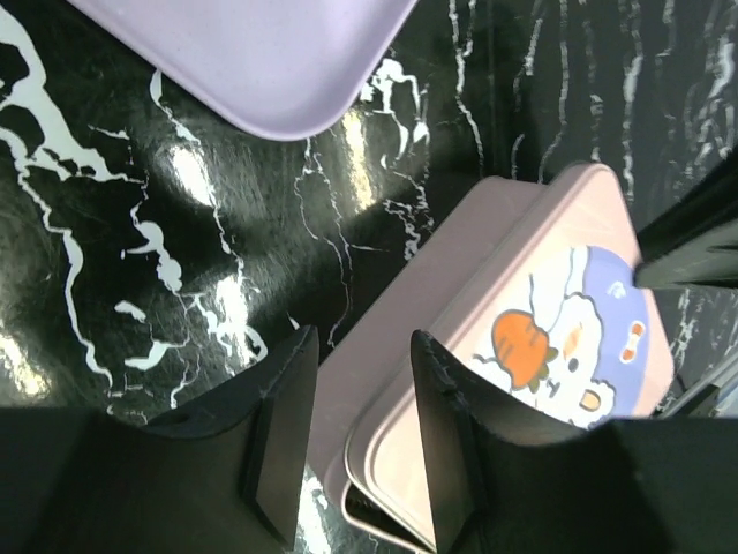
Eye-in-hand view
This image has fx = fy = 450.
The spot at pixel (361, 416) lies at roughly 175 mm from the camera.
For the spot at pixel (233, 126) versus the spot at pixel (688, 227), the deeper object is the spot at pixel (688, 227).
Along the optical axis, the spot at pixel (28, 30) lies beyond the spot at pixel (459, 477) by 56 mm.
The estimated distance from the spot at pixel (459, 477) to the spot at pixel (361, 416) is 105 mm.
